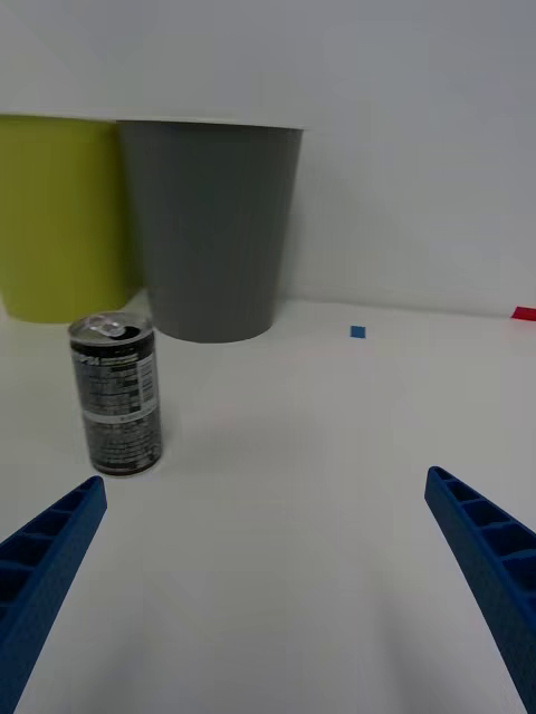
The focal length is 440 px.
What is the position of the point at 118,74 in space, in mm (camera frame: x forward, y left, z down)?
(556, 185, -367)

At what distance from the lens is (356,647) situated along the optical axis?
207 millimetres

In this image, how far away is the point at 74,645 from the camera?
0.203 metres

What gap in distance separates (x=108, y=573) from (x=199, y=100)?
1.809ft

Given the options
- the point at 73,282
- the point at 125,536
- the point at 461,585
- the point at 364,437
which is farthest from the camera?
the point at 73,282

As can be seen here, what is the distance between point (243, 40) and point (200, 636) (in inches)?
23.70

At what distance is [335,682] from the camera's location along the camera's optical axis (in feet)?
0.633

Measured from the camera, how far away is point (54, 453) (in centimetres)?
32.4

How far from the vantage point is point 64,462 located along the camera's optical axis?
1.039ft

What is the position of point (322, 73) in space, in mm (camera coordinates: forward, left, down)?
(523, -71, -347)

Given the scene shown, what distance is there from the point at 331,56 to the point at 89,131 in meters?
0.294

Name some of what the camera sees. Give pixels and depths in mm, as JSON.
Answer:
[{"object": "light green bin", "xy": [61, 218], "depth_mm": 485}, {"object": "small dark can", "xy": [117, 394], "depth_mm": 272}, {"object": "gray bin", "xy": [213, 229], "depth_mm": 445}]

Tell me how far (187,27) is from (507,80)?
38.2 centimetres

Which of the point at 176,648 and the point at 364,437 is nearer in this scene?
the point at 176,648

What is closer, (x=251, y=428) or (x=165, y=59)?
(x=251, y=428)

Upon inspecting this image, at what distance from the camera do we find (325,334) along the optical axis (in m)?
0.548

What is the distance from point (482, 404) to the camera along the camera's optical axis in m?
0.412

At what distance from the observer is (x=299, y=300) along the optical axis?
2.165ft
